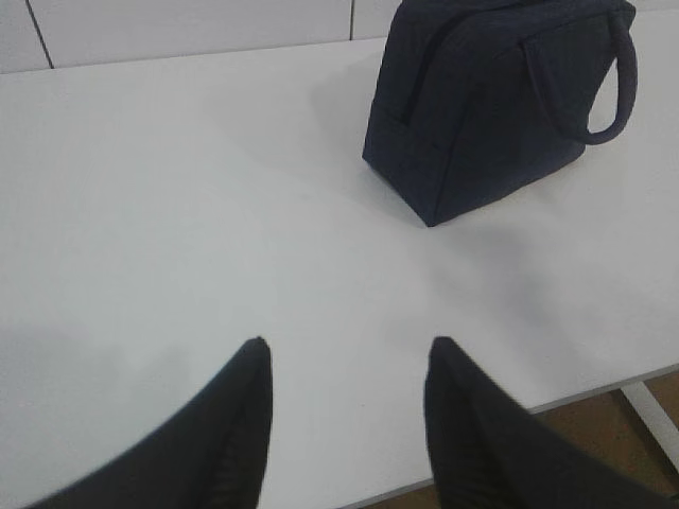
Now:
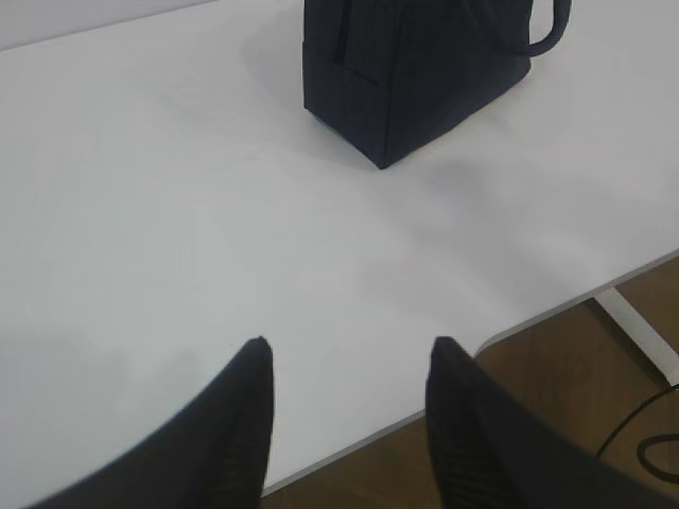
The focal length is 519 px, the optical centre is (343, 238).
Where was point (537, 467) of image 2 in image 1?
on the gripper
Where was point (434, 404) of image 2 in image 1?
on the gripper
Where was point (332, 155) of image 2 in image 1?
[383, 206]
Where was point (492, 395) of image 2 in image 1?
on the gripper
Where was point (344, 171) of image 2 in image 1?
[392, 223]
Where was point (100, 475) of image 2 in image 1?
on the gripper
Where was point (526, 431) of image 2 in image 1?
on the gripper
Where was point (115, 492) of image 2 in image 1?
on the gripper
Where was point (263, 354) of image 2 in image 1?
on the gripper
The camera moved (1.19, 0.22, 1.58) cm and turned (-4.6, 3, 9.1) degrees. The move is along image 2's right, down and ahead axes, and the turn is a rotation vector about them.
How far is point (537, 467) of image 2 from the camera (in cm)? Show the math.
Match in image 1: it moves with the camera, so can't triangulate
Estimated depth ≈ 7.1 cm
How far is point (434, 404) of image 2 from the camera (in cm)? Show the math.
Match in image 1: it moves with the camera, so can't triangulate
Estimated depth ≈ 11.1 cm
